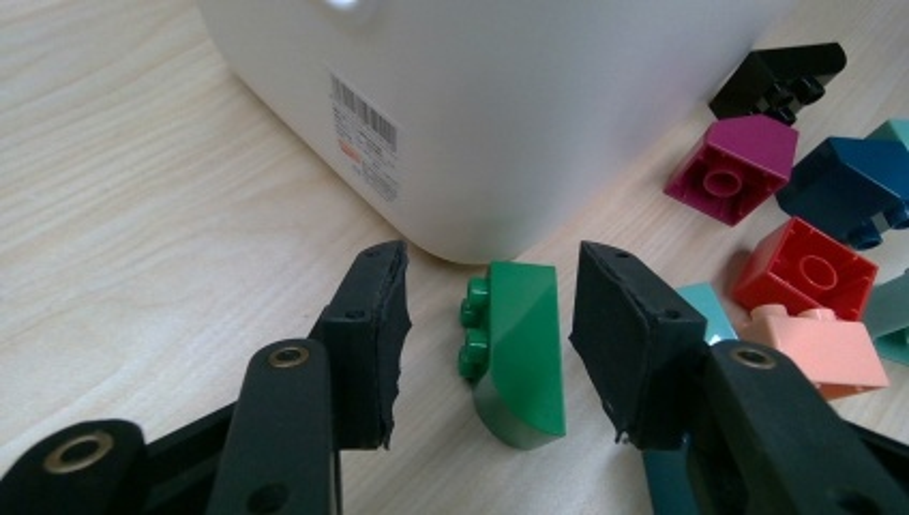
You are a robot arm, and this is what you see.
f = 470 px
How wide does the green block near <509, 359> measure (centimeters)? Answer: roughly 2.9 centimeters
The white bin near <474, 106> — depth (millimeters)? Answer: Around 96 millimeters.
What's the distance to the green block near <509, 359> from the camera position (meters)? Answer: Estimated at 0.123 meters.
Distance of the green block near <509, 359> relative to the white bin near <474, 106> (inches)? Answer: Roughly 2.6 inches in a straight line.
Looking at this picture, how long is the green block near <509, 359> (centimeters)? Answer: Estimated 5.2 centimeters.
